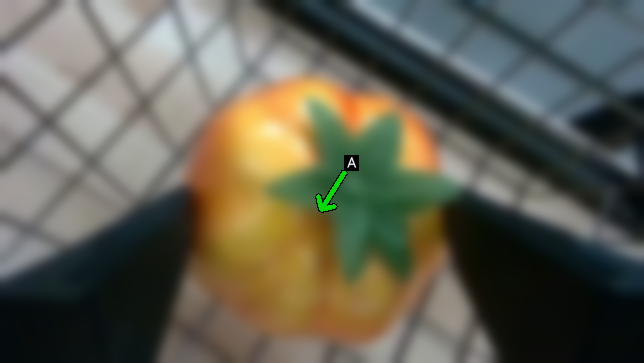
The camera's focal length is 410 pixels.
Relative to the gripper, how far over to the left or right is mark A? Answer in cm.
0.3 left
